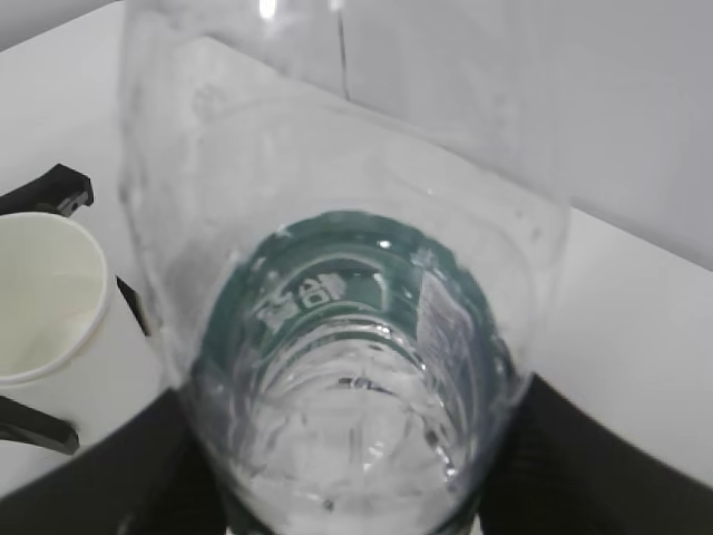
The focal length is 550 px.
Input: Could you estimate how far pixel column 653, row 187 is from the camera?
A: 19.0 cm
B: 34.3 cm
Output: B
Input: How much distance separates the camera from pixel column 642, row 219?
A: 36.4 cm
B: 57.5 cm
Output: A
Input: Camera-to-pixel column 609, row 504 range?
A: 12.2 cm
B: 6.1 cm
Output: B
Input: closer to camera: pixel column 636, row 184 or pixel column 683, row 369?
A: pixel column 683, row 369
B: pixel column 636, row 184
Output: A
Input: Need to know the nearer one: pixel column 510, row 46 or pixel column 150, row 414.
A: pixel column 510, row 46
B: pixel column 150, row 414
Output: B
